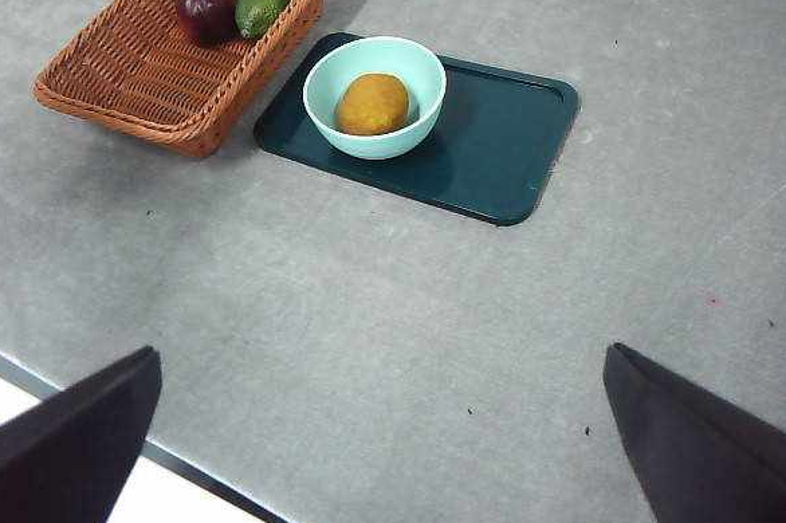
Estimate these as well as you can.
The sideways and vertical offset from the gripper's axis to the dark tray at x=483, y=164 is 8.6 centimeters right and 7.0 centimeters down.
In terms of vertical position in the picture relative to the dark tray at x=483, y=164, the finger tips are further down.
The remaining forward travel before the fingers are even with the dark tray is 39.1 centimeters.
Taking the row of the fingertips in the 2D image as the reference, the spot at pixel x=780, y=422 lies below it.
